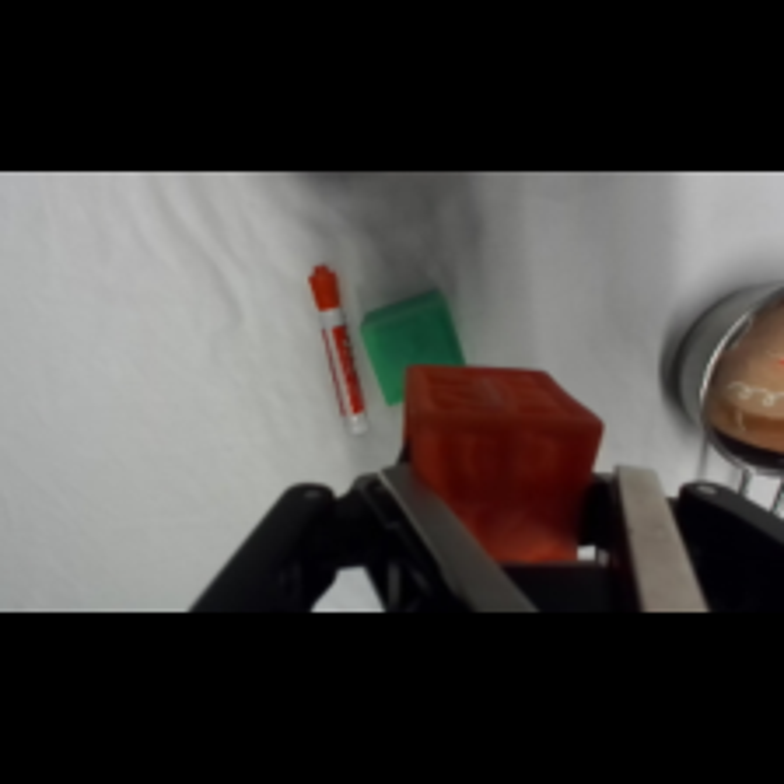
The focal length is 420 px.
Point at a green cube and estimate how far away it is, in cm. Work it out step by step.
Pixel: (414, 334)
Edges: (373, 361), (452, 332)
Apparent size = sqrt((452 - 373)^2 + (361 - 332)^2) = 84 px
True size: about 5.0 cm
Distance from the camera = focal length * true size / apparent size = 420 * 5.0 / 84 = 25.0 cm
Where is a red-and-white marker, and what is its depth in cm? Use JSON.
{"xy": [337, 344], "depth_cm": 29.3}
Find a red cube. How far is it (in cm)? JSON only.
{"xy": [502, 460], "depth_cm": 11.3}
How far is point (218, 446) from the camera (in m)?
0.33
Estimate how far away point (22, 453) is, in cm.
33.9
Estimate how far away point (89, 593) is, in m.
0.38
